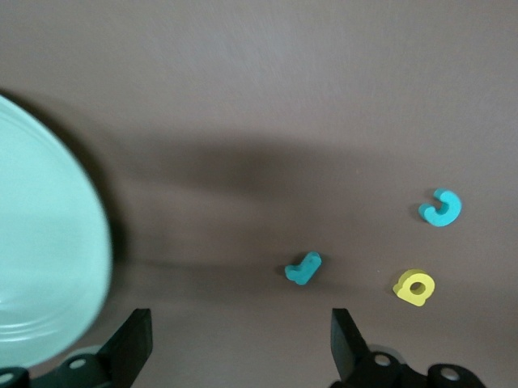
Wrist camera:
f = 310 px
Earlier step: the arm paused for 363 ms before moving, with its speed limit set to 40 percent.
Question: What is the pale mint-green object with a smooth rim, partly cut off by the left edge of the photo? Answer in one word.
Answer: Plate

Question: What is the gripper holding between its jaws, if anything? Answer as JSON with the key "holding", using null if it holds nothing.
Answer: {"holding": null}

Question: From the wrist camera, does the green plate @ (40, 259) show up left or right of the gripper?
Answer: Left.

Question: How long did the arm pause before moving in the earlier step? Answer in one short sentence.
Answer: The arm paused for 363 ms.

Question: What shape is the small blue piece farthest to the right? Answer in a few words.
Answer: A curved hook, like a J

